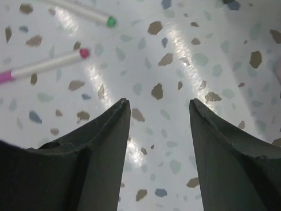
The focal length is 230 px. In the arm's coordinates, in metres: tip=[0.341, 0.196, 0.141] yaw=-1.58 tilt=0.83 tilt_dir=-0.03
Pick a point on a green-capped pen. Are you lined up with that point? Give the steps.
Green-capped pen: pixel (62, 3)
Spot straight below the gripper: (157, 86)
Error right in the picture: about -0.114 m
Error up in the picture: about 0.099 m
Picture right, in the arm's axes = (cos(yaw), sin(yaw)) = (cos(-1.58), sin(-1.58)) = (-0.009, -1.000)
Picture up, in the arm's axes = (-sin(yaw), cos(yaw)) = (1.000, -0.009)
Move = error right * picture right + error up * picture up = -0.114 * (-0.009, -1.000) + 0.099 * (1.000, -0.009) = (0.100, 0.113) m
Target = tip + move = (0.341, 0.196) + (0.100, 0.113) = (0.441, 0.309) m
Distance to move = sqrt(0.100^2 + 0.113^2) = 0.151 m
Lined up (within 0.02 m)? 0.151 >= 0.02, so no
